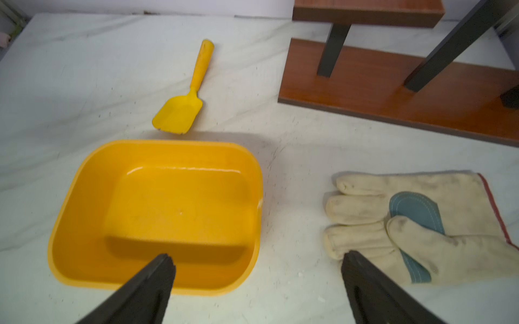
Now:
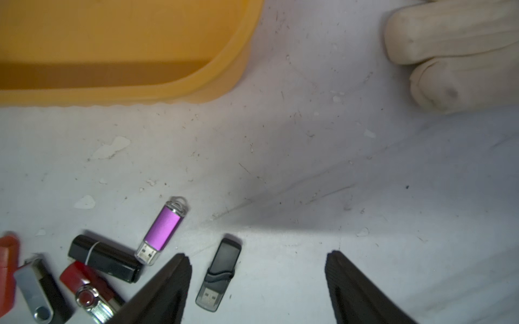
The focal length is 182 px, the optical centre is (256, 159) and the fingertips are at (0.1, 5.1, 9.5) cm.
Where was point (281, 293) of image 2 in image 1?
out of view
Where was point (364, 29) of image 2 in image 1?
[312, 234]
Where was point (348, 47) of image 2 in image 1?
[305, 243]
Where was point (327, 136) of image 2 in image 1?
[296, 299]
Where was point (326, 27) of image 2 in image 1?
[293, 232]
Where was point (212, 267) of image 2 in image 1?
out of view
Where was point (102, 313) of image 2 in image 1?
out of view
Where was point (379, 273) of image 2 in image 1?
out of view
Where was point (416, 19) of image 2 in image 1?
[337, 234]
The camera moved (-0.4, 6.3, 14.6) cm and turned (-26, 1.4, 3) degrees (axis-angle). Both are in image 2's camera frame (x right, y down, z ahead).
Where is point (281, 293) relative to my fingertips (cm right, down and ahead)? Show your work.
Same point in image 1: out of view, so can't triangulate
Estimated depth ≈ 15.0 cm
Right of the camera ≈ 2.1 cm
Down from the camera ≈ 10.4 cm
Offset = (right, down, depth) − fingertips = (2.1, 10.4, 15.0) − (0.1, 5.1, 9.5) = (2.0, 5.3, 5.5) cm
Between the fingers? no
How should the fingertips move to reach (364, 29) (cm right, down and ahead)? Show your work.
Same point in image 1: (312, 234)
Lens distortion: small, but non-square pixels can throw off triangulation
Estimated depth ≈ 13.7 cm
Right of the camera ≈ 8.2 cm
Down from the camera ≈ -9.1 cm
Offset = (right, down, depth) − fingertips = (8.2, -9.1, 13.7) − (0.1, 5.1, 9.5) = (8.1, -14.2, 4.2) cm
Between the fingers? no
